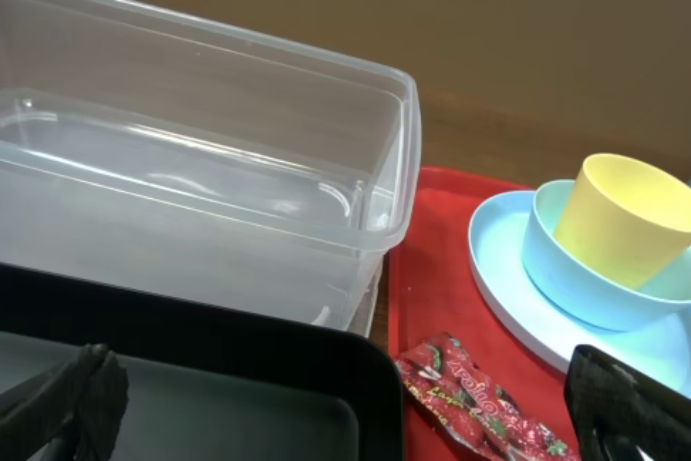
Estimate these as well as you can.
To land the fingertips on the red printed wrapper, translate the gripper 6 centimetres to the right, 12 centimetres down and 10 centimetres forward.
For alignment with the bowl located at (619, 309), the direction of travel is right.
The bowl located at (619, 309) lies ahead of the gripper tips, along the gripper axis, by 16 centimetres.
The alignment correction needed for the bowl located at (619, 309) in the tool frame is 17 centimetres to the right and 11 centimetres down.
